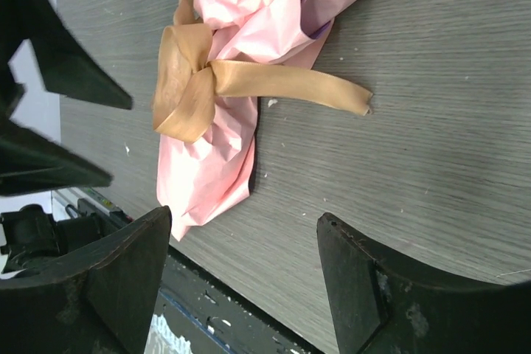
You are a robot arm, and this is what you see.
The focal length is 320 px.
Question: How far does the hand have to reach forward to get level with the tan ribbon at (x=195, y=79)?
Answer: Around 10.4 centimetres forward.

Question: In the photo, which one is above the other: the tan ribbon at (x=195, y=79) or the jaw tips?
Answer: In the photo, the tan ribbon at (x=195, y=79) is above the jaw tips.

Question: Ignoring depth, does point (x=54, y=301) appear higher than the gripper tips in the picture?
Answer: No.

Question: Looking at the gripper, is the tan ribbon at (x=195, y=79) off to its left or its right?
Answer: Left, judging by the image.

